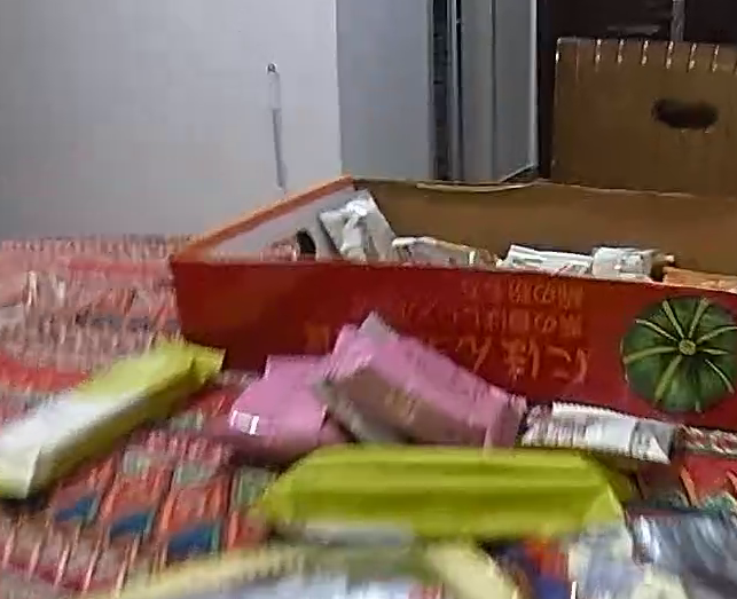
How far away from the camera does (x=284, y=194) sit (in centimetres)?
311.2

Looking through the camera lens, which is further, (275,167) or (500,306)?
(275,167)

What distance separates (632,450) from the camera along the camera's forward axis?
31.4cm

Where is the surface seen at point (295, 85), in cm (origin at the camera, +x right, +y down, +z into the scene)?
(-27.9, -76.2, 296.8)

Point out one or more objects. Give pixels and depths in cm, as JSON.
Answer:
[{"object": "lime-green bar wrapper", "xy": [439, 494], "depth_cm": 29.8}]

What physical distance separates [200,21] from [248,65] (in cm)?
28.0

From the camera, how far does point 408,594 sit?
26.4cm

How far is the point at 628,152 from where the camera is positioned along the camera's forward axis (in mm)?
1189

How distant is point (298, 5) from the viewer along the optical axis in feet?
9.41

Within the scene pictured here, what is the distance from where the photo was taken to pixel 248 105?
3.07 metres

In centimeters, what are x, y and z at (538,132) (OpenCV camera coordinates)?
(95.6, -100.6, 492.7)

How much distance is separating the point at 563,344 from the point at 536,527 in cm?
12.3

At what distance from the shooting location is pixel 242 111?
10.108 ft

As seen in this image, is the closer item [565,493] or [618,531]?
[618,531]

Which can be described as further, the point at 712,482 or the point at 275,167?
the point at 275,167

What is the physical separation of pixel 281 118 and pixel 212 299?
264.0 centimetres

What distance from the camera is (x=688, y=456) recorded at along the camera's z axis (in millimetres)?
351

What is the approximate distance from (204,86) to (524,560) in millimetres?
3054
